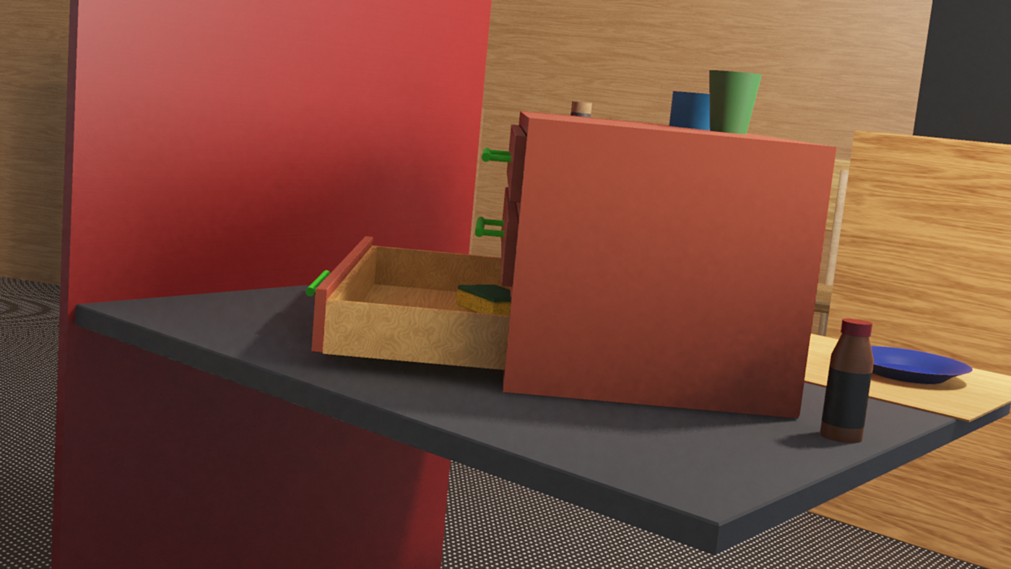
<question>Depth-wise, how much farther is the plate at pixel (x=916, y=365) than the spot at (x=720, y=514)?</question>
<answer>0.64 m</answer>
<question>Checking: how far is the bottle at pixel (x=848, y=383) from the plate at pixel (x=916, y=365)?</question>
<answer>0.45 m</answer>
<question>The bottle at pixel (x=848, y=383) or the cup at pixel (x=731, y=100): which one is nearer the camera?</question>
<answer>the bottle</answer>
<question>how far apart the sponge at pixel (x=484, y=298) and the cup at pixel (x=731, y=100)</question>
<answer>0.41 m</answer>
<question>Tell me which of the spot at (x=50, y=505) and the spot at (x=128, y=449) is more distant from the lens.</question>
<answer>the spot at (x=50, y=505)</answer>
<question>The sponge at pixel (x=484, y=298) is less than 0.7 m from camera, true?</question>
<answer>nope</answer>
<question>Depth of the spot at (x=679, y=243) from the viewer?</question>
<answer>1.22 m</answer>
